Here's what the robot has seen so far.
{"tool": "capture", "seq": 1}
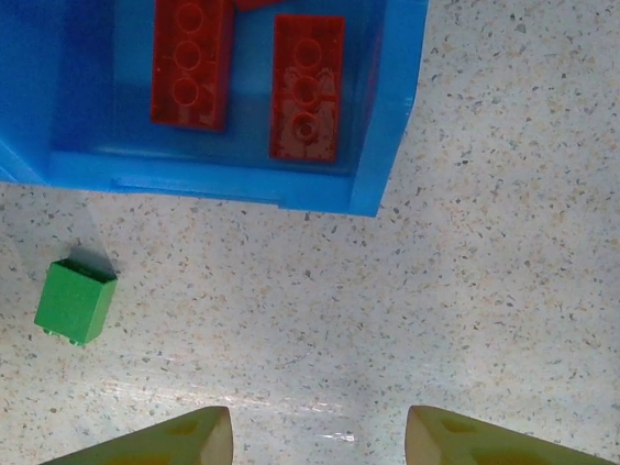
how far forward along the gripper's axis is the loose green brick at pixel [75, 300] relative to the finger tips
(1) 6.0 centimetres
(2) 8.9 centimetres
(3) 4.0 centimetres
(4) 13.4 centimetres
4
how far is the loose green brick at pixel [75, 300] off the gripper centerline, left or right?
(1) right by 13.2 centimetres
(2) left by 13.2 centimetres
2
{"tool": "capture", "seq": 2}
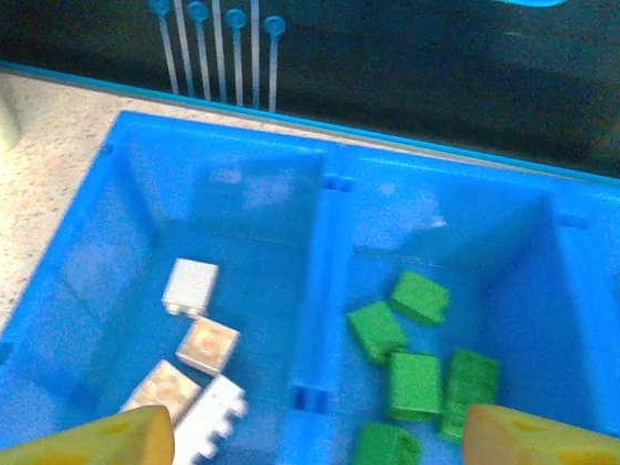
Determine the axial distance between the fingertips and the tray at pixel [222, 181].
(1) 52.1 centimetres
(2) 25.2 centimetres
2
